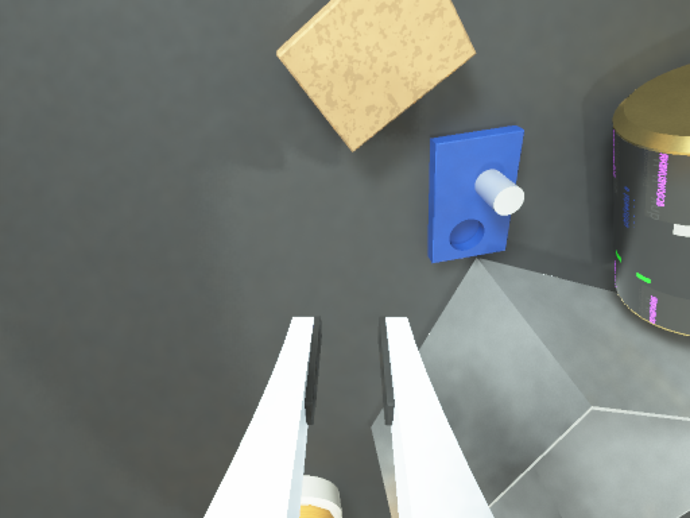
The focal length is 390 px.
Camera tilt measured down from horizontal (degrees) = 55
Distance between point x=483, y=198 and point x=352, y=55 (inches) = 3.5
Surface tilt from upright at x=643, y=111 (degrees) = 0
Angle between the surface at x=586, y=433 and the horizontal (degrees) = 90
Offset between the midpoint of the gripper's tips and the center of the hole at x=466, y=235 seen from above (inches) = 3.1
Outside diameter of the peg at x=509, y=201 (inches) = 0.5
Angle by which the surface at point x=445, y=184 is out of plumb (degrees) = 90
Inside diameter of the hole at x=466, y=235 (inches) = 0.7
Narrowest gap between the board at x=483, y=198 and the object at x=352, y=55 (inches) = 1.0
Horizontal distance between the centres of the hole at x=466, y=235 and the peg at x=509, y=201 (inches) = 1.1
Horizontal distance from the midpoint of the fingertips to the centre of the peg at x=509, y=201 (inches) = 3.2
